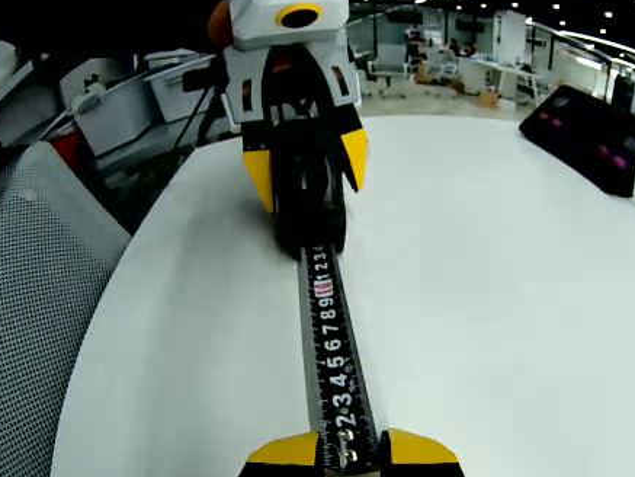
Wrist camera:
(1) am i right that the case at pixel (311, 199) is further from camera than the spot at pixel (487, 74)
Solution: Nope.
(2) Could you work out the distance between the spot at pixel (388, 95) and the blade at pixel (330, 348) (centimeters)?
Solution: 403.3 centimeters.
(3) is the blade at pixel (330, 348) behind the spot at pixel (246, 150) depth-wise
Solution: Nope.
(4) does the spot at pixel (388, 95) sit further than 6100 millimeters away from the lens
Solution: Nope.
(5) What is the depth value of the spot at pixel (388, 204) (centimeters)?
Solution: 26.2 centimeters.
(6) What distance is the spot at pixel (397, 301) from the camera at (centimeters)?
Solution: 17.4 centimeters.
